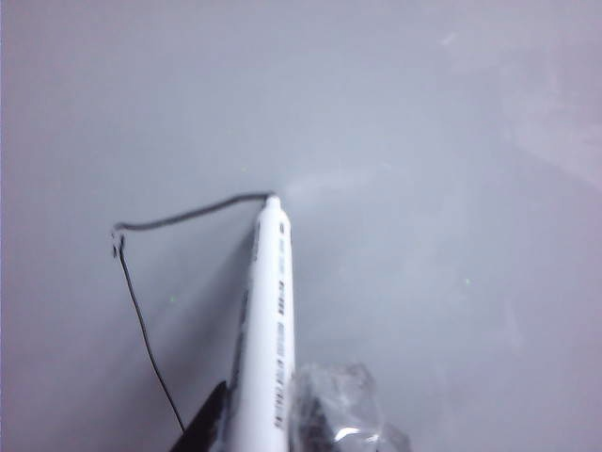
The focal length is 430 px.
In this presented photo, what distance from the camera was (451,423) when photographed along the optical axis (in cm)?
20.1

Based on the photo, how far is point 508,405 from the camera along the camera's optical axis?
196 mm

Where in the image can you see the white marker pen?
(268,312)

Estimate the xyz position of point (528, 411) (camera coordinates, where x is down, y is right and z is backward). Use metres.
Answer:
(0.085, 0.101, -0.196)

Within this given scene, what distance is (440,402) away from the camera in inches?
7.82

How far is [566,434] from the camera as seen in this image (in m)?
0.197

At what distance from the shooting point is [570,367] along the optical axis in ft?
0.617

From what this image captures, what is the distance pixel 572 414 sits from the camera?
19.4 cm

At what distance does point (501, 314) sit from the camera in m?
0.185

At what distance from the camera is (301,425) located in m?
0.082
